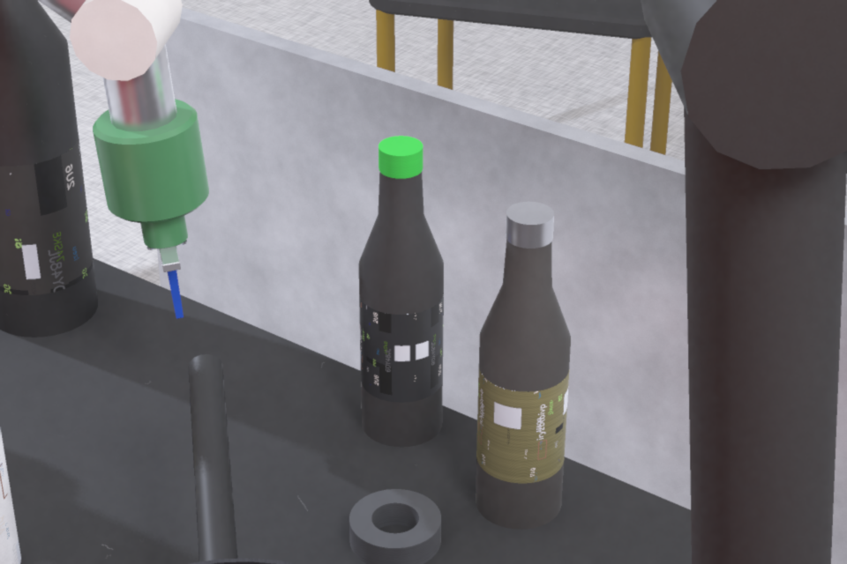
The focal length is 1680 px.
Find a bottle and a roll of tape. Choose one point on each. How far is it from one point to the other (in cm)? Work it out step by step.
Bottle: pixel (523, 382), depth: about 108.5 cm
Roll of tape: pixel (390, 514), depth: about 114.8 cm
Difference across the image: about 12.8 cm
Depth difference = 114.8 - 108.5 = 6.3 cm
Total distance = sqrt(difference across the image^2 + depth difference^2) = sqrt(12.8^2 + 6.3^2) = 14.3 cm
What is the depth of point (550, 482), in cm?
113.7
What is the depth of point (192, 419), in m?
1.037
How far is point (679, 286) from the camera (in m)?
1.341
